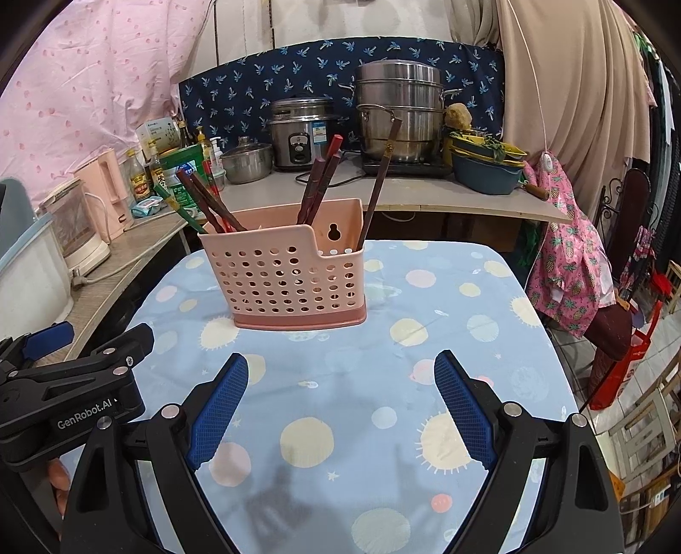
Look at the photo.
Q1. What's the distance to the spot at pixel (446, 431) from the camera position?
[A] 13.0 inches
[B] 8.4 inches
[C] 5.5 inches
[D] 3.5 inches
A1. [B] 8.4 inches

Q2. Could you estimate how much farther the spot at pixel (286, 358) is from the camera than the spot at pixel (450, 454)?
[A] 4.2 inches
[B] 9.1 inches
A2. [A] 4.2 inches

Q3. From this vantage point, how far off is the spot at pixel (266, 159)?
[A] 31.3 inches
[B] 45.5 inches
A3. [A] 31.3 inches

